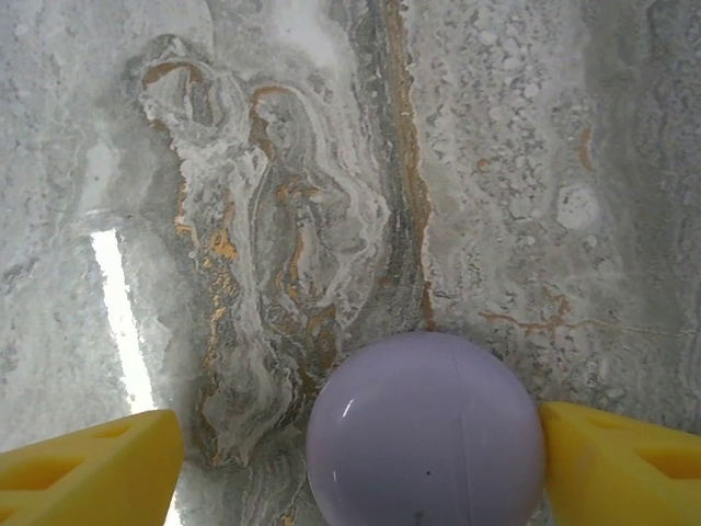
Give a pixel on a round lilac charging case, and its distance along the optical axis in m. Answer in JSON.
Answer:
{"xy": [425, 430], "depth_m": 0.080}

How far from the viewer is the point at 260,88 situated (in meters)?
0.102

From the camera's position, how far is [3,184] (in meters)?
0.105

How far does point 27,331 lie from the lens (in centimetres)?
10.5

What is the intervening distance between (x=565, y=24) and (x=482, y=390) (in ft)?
0.281

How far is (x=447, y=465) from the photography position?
0.259ft

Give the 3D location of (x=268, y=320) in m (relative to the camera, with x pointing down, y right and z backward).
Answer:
(0.014, -0.020, -0.103)

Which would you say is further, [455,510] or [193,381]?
[193,381]

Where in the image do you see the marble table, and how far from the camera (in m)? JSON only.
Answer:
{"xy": [274, 164], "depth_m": 0.102}

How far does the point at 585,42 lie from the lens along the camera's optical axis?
0.324ft

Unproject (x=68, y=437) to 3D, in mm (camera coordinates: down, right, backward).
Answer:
(32, -52, -77)

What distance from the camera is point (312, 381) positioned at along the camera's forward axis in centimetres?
10.3

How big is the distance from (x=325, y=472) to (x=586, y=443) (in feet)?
0.156

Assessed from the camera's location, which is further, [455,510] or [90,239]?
[90,239]

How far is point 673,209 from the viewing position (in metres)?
0.099

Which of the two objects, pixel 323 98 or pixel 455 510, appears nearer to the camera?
pixel 455 510

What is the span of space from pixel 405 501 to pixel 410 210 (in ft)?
0.199

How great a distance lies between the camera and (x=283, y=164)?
0.335 feet
